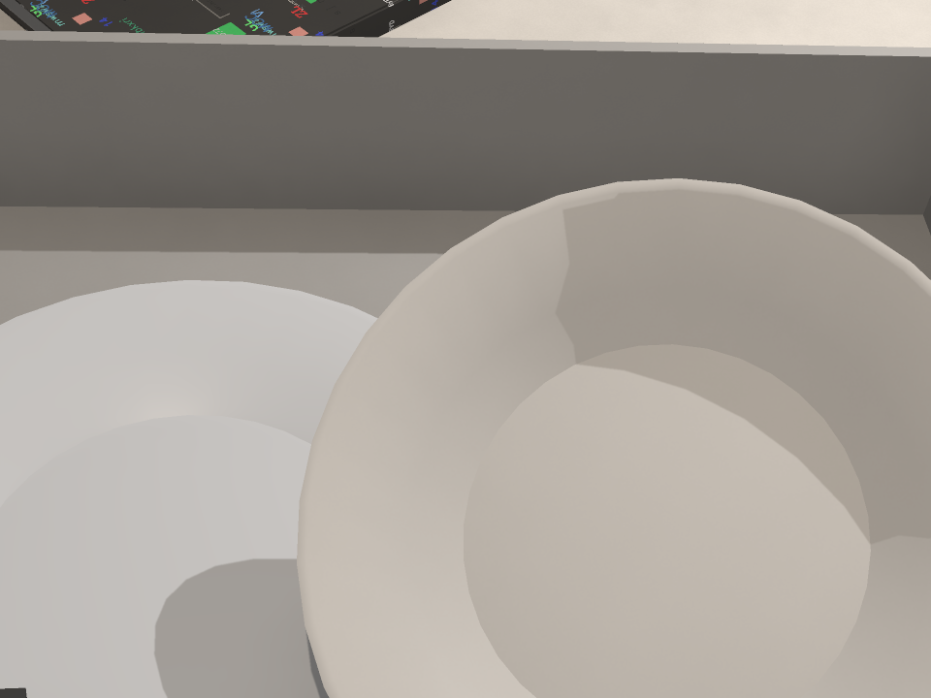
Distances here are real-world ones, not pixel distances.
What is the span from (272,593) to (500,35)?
28.9cm

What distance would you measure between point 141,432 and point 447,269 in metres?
0.12

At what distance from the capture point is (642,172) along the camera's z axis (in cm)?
52.3

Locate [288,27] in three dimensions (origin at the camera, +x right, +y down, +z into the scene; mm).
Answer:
(-71, -128, 583)

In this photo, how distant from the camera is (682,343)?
397 mm

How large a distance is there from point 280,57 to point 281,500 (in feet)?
0.48

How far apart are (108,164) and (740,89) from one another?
21.9 cm

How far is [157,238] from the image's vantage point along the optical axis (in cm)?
51.3

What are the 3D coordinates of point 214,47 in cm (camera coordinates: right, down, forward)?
(-8.1, -9.8, 47.3)

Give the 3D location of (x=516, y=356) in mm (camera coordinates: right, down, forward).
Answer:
(14, 2, 400)

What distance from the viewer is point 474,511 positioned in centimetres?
39.4

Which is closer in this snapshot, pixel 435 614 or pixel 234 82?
pixel 435 614

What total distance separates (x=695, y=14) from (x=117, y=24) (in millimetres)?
243

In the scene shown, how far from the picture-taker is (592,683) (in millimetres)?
375

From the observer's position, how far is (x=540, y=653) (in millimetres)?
380

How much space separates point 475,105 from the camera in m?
0.50

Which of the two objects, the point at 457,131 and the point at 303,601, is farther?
the point at 457,131

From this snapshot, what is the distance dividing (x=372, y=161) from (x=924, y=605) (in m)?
0.25

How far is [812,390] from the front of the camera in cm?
38.6

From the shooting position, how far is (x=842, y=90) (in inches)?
19.67

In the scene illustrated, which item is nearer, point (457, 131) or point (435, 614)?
point (435, 614)
